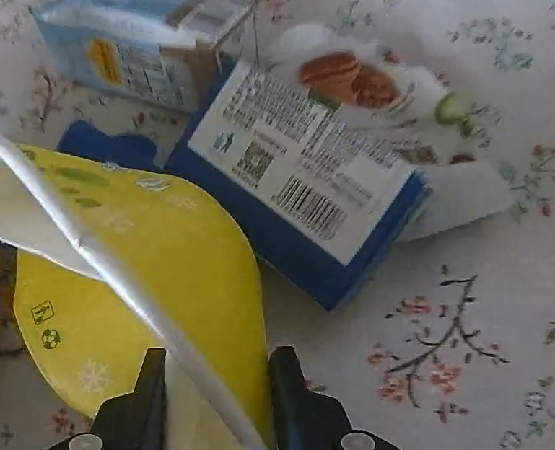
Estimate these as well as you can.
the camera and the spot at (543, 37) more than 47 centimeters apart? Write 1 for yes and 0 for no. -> 0
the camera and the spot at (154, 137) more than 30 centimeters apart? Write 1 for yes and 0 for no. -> 0
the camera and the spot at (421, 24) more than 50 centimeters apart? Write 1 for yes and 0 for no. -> 0
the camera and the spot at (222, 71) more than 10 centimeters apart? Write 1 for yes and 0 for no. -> 1
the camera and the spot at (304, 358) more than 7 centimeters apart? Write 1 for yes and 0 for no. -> 1
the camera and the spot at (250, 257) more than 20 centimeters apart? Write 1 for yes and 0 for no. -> 0
